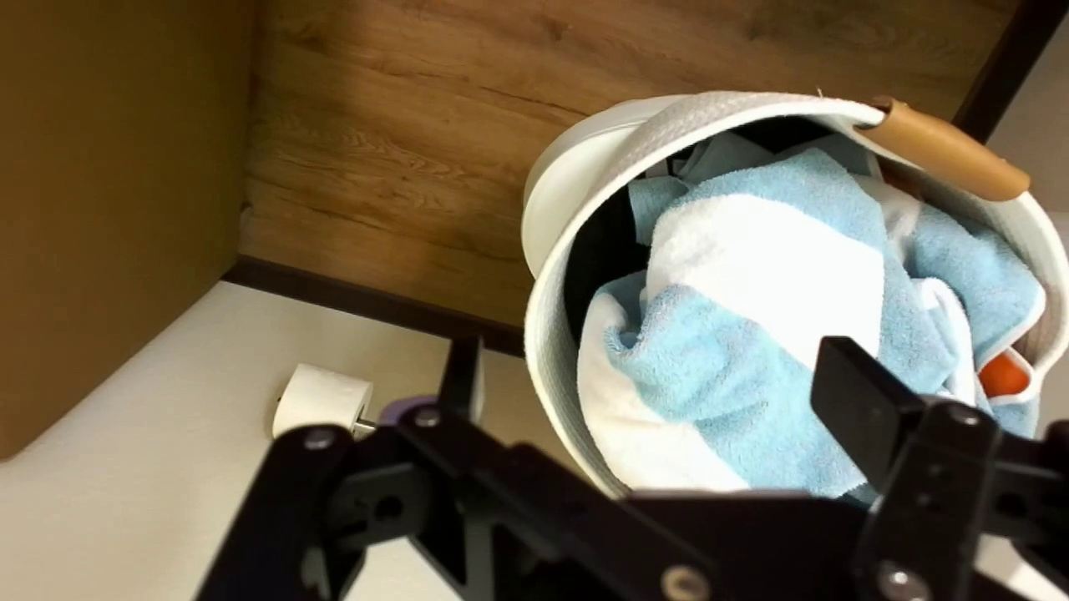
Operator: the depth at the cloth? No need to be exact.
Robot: I'd say 43 centimetres.
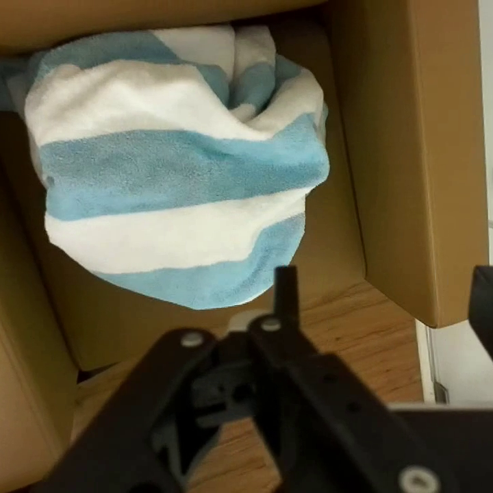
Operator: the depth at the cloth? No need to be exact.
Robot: I'd say 56 centimetres.
